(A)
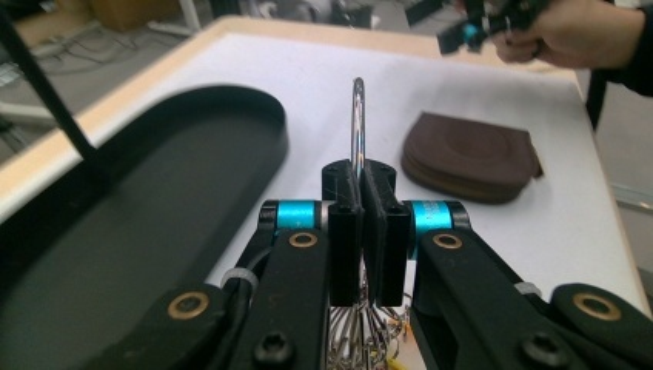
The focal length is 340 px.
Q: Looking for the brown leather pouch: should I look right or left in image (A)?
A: right
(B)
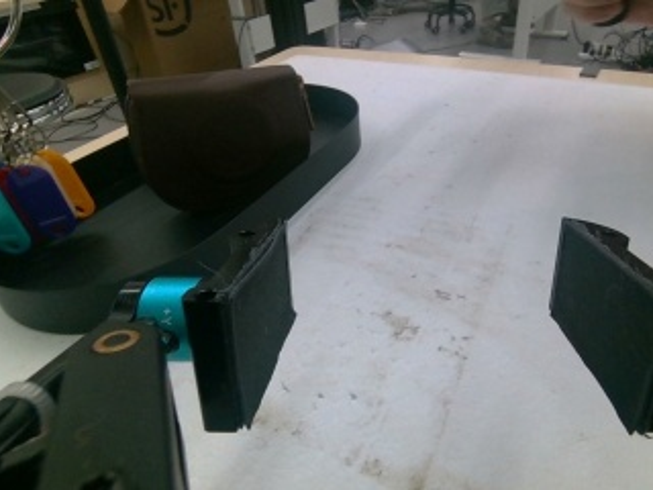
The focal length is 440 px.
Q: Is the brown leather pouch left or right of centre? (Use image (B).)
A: left
